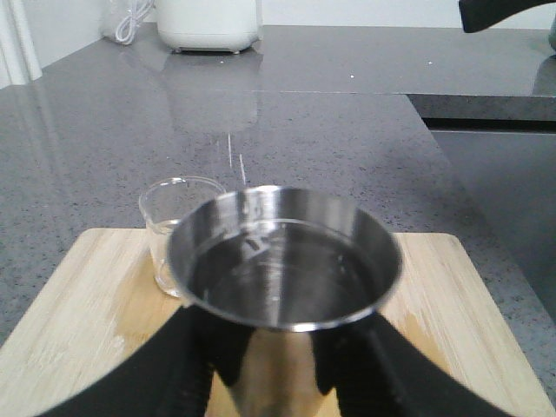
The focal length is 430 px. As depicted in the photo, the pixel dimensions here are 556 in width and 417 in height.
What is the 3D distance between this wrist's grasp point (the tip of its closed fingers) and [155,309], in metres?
0.161

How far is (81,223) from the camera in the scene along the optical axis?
36.1 centimetres

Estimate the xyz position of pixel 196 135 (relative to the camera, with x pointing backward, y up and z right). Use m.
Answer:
(-0.527, 0.069, -0.101)

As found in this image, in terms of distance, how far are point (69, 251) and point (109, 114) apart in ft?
0.999

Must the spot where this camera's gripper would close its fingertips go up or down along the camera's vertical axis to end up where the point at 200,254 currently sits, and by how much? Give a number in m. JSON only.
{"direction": "up", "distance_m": 0.018}

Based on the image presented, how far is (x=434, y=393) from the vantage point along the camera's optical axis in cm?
6.8

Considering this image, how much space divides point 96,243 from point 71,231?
5.7 centimetres

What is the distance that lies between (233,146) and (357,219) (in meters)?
0.408

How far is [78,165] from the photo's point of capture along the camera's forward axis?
452 millimetres

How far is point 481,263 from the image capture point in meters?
0.322

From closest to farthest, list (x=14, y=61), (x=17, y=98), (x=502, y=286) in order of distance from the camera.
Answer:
(x=502, y=286), (x=17, y=98), (x=14, y=61)

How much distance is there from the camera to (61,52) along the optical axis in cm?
84.3

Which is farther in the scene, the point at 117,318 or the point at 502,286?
the point at 502,286

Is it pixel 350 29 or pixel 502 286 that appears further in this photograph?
pixel 350 29

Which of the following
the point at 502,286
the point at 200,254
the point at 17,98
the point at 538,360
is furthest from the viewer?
the point at 17,98

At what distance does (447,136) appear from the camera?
72.3 centimetres

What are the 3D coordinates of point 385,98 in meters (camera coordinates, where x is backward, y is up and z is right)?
(-0.659, 0.142, 0.164)

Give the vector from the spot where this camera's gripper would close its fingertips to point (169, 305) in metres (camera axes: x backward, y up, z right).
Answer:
(-0.143, -0.036, -0.065)

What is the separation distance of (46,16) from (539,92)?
862mm

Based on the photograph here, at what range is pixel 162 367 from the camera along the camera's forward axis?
73mm

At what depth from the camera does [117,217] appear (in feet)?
1.214

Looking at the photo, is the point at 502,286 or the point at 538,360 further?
the point at 502,286

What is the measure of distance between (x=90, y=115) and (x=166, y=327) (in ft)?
1.836

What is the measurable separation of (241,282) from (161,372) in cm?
4.1

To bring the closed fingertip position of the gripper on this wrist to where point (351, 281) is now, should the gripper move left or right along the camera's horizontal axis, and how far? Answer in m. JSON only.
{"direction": "right", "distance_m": 0.018}

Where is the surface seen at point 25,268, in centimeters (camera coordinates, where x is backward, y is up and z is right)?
(-31.2, -5.5, -18.2)

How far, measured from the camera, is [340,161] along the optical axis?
0.470 meters
